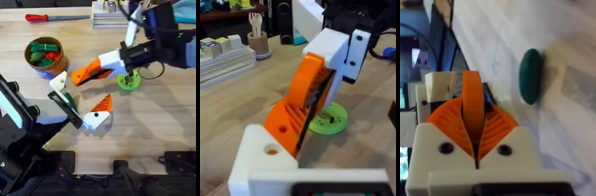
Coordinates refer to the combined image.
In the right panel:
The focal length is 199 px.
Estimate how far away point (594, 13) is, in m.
0.221
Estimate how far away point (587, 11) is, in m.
0.229
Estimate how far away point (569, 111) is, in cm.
27.1
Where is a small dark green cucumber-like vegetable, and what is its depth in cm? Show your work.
Pixel: (530, 76)
Edge pixels: (528, 104), (532, 48)
Size in pixels = sqrt((532 - 528)^2 + (104 - 48)^2) = 56 px
True size ≈ 8.9 cm
Depth = focal length * true size / size in pixels = 199 * 8.9 / 56 = 31.6 cm
